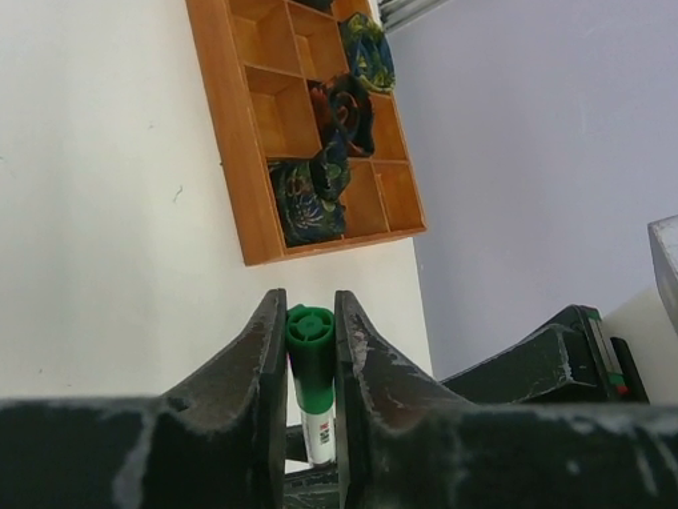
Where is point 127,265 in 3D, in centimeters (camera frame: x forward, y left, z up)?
(37.5, 15.5, -0.8)

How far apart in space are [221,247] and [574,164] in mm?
458

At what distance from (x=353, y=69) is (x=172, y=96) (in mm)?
219

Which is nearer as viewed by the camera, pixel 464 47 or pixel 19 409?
pixel 19 409

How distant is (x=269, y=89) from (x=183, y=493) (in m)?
0.511

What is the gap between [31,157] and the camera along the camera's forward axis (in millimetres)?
336

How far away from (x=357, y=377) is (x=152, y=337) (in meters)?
0.329

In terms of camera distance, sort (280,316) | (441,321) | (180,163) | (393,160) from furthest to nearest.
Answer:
(441,321), (393,160), (180,163), (280,316)

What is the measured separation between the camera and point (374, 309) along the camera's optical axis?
23.92 inches

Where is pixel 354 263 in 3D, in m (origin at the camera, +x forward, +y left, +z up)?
(0.595, -0.018, -0.009)

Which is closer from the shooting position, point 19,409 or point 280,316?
point 19,409

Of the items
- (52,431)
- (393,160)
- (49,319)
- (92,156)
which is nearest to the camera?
(52,431)

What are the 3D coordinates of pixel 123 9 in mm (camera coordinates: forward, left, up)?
(415, 179, 203)

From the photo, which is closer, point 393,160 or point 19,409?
point 19,409

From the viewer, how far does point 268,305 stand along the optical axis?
129 millimetres

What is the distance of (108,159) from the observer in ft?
1.246

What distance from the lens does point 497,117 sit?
2.357ft

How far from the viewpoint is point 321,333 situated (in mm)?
126

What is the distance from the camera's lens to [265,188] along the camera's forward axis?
0.438m

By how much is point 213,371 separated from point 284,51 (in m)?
0.484

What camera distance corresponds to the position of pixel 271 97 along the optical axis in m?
0.530

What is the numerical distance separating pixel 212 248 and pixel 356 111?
0.222 meters

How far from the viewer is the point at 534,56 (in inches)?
27.13
